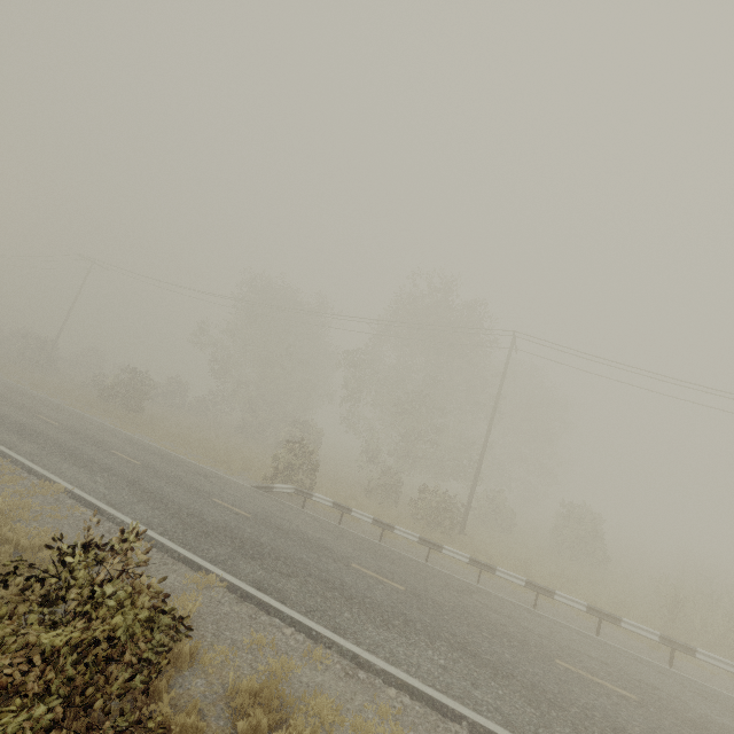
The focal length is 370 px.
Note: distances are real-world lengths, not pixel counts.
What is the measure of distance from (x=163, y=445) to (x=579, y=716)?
20.8m

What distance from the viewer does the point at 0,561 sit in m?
6.91

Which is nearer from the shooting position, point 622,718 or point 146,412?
point 622,718

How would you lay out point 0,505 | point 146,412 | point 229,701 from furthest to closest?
point 146,412 > point 0,505 > point 229,701

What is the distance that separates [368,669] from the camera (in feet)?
23.7

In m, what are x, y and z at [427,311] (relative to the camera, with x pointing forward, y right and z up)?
(29.42, 4.83, 4.46)

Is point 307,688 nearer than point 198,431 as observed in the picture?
Yes

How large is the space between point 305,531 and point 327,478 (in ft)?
38.7

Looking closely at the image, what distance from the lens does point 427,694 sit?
692 centimetres

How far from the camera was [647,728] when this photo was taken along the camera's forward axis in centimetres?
768

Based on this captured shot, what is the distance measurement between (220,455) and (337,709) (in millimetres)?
17210

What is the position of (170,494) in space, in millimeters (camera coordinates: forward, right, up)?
(12805, -6863, -4462)

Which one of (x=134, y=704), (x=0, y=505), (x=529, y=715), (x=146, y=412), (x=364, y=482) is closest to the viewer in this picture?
(x=134, y=704)

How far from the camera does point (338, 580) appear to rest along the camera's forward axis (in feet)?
33.3

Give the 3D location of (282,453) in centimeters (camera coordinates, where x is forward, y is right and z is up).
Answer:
(1841, -423, -434)

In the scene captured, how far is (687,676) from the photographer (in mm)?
11156

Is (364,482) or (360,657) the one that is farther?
(364,482)

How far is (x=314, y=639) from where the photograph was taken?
7.67 metres

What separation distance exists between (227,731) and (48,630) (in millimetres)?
3023

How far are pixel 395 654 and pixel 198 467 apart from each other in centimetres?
1346
